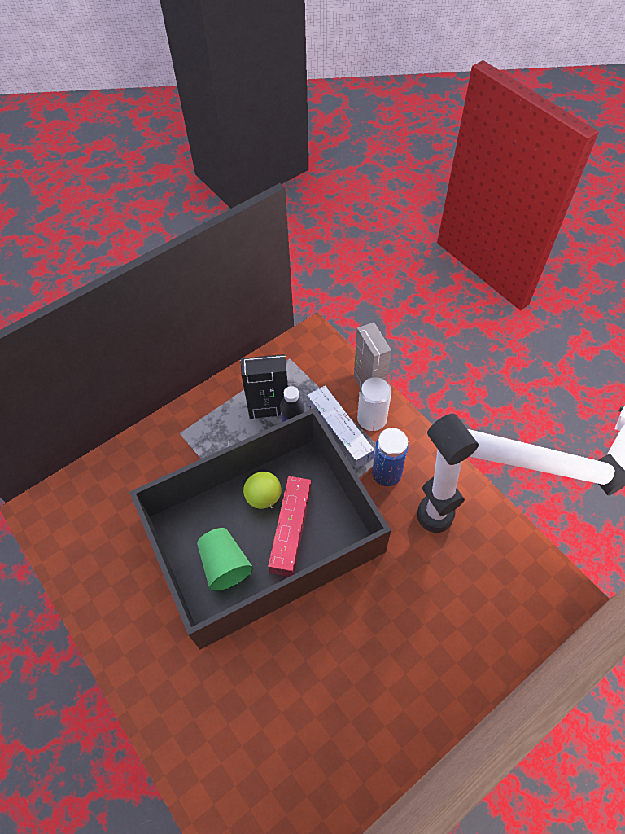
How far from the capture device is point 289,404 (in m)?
1.32

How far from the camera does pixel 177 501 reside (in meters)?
1.35

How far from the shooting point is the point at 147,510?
1315 mm

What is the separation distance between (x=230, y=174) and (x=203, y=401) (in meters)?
1.43

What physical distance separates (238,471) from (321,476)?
0.576 ft

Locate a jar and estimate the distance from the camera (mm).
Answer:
[390, 457], 1263 mm

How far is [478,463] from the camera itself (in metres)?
2.10

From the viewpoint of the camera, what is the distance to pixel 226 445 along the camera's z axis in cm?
143.0

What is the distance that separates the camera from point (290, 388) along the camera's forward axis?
1.32m

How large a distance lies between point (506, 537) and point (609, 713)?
779 mm

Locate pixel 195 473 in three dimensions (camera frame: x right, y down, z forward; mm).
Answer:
(-231, 112, 1292)

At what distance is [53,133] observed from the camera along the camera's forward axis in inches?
118.50

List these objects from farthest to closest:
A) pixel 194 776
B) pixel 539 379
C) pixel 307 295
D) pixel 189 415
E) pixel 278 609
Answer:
pixel 307 295, pixel 539 379, pixel 189 415, pixel 278 609, pixel 194 776

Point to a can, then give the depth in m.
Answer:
[373,403], 1.343 m

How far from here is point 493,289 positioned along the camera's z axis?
248.1 centimetres

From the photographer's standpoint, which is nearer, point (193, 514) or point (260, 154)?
point (193, 514)

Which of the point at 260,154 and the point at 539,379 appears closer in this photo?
the point at 539,379

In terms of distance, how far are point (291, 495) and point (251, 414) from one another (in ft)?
0.75

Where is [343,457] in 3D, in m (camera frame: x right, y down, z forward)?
(0.061, 0.079, 1.275)
